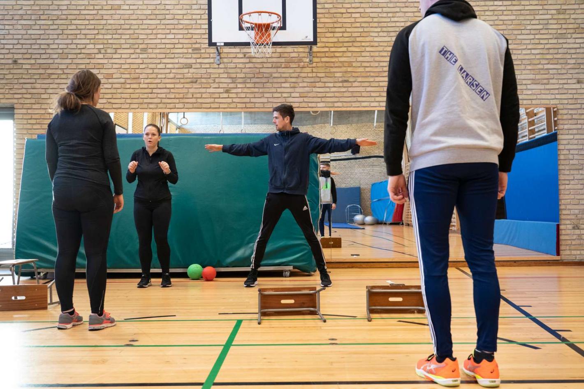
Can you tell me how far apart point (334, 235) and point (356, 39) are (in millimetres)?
5173

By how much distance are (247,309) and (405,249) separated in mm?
4129

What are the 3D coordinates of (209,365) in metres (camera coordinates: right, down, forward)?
(-0.39, 0.81, 2.09)

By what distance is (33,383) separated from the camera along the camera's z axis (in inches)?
74.1

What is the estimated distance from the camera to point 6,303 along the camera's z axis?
3363mm

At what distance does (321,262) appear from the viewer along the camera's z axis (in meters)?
4.17

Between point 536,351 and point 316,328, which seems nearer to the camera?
point 536,351

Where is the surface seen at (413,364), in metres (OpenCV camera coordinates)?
(0.57, 0.80, 2.08)

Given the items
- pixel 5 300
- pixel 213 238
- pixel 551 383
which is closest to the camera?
pixel 551 383

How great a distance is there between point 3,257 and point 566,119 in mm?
8057

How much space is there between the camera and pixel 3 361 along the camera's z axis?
2174 mm

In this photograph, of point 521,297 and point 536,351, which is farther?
point 521,297

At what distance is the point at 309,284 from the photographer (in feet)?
14.3

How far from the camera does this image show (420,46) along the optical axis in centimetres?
170

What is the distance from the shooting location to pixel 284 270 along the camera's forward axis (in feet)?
16.0

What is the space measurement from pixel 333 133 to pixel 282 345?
14.2m

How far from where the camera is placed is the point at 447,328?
175 centimetres

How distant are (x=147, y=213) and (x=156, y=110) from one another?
226 cm

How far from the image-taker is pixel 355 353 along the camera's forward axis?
227cm

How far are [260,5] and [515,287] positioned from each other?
4526 millimetres

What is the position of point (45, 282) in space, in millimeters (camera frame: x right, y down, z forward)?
(-2635, 941, 4742)

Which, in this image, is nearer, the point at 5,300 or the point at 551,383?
the point at 551,383

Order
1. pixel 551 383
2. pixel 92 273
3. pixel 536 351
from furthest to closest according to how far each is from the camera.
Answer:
pixel 92 273 → pixel 536 351 → pixel 551 383
